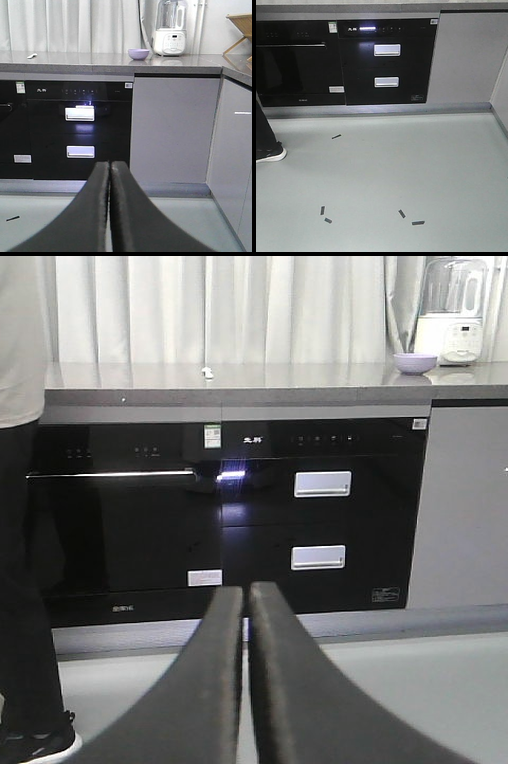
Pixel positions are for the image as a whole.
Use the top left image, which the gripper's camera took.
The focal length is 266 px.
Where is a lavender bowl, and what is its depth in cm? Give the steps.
Location: (138, 54)
Edge pixels: (128, 55), (148, 55)
Size in pixels = 148 - 128 = 20 px
Real size ~ 11.4 cm
Depth = focal length * real size / size in pixels = 266 * 11.4 / 20 = 151.6 cm
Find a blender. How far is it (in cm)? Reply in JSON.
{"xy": [170, 26], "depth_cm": 181.6}
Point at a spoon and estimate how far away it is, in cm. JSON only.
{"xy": [32, 55], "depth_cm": 166.4}
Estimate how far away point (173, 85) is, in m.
1.441
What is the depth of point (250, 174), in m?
1.141
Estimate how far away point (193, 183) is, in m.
1.666
